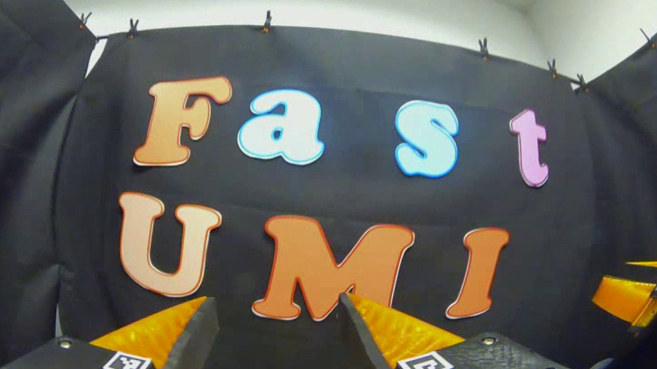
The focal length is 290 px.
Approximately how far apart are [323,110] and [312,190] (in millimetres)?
161

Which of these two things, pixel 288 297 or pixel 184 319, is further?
pixel 288 297

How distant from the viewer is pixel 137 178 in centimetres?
43.6

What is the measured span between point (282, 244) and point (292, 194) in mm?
90

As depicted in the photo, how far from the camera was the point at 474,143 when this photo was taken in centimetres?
50.0

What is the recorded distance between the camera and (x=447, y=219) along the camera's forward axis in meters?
0.467

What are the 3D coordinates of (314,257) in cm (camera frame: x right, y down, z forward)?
(-1.9, 12.9, 43.2)

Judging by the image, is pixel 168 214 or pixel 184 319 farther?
pixel 168 214

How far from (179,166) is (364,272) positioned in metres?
0.366

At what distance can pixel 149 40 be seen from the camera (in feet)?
1.579

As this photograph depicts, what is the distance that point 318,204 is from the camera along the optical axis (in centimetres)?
45.1

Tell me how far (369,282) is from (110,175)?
513 millimetres

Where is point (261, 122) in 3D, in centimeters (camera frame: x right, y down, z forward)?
(-11.2, -11.9, 46.8)

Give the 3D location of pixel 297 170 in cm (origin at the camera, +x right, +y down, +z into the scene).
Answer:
(-4.9, -2.5, 46.0)

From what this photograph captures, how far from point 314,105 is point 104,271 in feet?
1.760

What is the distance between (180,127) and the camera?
453 millimetres

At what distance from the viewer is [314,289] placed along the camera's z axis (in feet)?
1.384

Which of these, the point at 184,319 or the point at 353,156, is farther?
the point at 353,156

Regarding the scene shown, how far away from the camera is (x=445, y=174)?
48.3 cm

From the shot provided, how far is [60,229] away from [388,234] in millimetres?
604

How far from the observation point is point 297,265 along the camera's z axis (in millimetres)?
428
